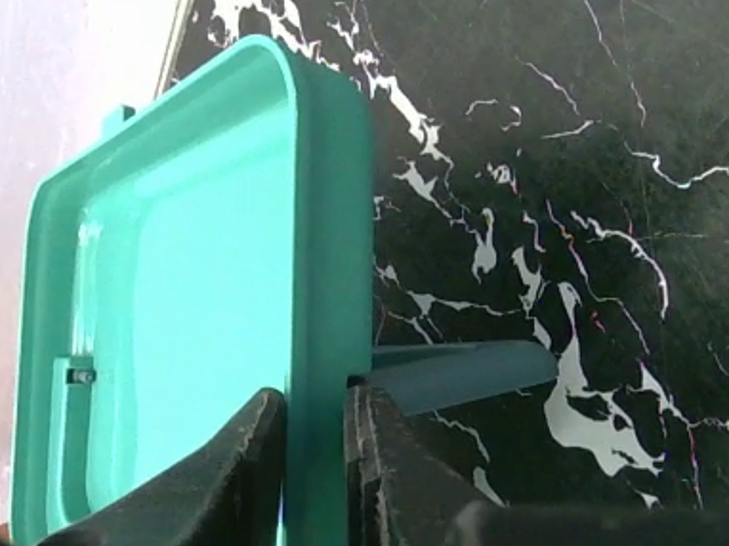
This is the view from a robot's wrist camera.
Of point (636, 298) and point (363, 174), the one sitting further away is point (636, 298).
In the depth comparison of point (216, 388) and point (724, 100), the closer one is point (724, 100).
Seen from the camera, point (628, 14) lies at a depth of 20 centimeters.
